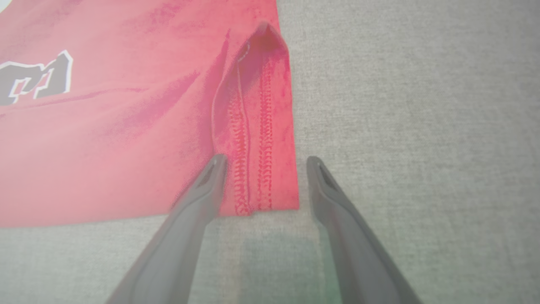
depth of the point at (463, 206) 8.7 centimetres
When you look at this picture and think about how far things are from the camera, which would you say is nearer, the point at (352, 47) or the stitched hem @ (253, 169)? the stitched hem @ (253, 169)
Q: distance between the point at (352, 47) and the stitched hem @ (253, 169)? 9.9 centimetres
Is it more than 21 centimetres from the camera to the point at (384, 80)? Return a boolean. false
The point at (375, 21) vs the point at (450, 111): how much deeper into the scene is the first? 3.3 centimetres
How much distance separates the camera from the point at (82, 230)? 9.8 centimetres
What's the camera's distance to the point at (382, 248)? 6.3 centimetres
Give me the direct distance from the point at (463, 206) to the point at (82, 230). 17.8 centimetres
